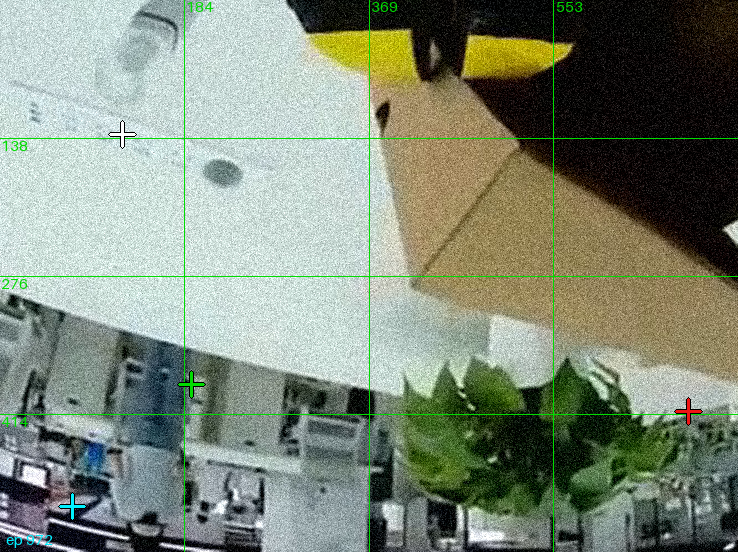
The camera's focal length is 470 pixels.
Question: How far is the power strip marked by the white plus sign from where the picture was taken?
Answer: around 38.9 cm

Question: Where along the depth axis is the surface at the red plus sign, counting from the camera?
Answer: around 129.8 cm

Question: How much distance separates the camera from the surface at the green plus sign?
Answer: around 331.6 cm

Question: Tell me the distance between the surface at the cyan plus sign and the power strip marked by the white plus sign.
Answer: around 662.9 cm

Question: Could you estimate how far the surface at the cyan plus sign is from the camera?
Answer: around 480.2 cm

